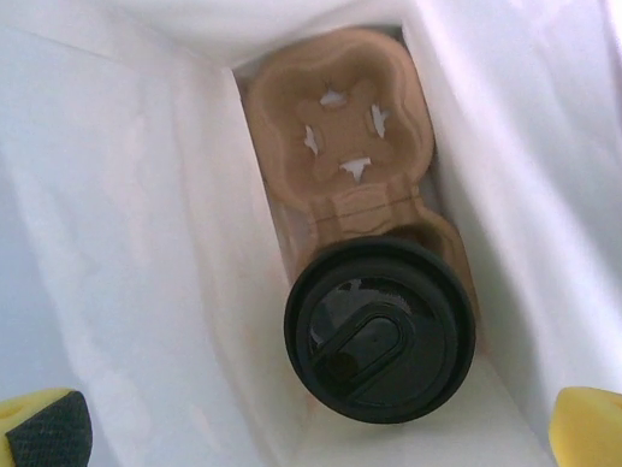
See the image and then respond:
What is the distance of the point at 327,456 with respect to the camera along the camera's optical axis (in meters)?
0.22

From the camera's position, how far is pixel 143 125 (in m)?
0.18

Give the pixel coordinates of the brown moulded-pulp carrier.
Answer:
(332,123)

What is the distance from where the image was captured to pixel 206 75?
0.25 m

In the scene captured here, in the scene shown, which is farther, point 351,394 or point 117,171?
point 351,394

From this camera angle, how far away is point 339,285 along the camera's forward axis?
8.28 inches

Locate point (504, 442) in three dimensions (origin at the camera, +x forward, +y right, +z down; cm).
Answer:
(20.0, 8.3, 8.9)

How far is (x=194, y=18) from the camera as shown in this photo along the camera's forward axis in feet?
0.64

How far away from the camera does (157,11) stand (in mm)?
180

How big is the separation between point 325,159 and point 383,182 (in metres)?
0.05

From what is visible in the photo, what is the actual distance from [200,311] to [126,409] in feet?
0.19

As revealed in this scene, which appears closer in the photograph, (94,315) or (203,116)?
(94,315)

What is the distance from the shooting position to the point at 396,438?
221 mm

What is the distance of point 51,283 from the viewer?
0.13 m

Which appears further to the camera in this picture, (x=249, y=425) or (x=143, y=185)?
(x=249, y=425)

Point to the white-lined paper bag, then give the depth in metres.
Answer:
[104, 243], 0.153 metres

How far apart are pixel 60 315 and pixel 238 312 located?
10.7cm

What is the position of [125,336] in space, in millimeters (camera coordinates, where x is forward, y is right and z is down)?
(153, -61, 34)

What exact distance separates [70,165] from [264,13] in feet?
0.39

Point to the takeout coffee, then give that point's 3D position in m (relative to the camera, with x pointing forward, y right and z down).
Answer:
[380,330], at (0.210, 0.031, 0.043)
